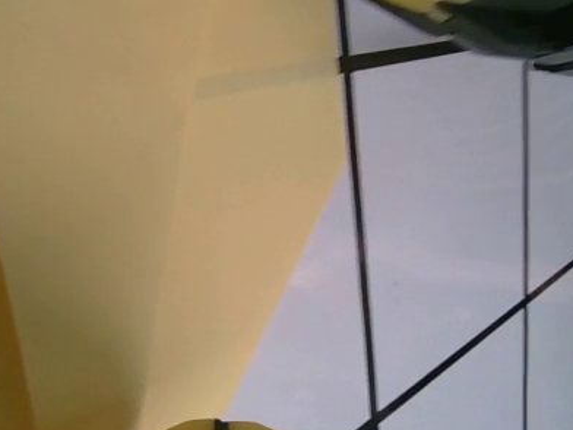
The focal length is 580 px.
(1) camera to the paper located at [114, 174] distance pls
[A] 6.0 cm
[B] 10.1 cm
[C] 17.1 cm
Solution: [B]
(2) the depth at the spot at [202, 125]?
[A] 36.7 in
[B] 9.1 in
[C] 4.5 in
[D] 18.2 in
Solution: [C]
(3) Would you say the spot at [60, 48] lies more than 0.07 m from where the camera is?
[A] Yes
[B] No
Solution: [A]
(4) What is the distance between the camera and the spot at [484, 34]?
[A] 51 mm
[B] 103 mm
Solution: [B]
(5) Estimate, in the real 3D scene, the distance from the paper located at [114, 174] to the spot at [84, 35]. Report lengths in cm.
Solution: 2.4 cm.
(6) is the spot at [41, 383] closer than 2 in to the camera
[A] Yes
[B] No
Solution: [B]
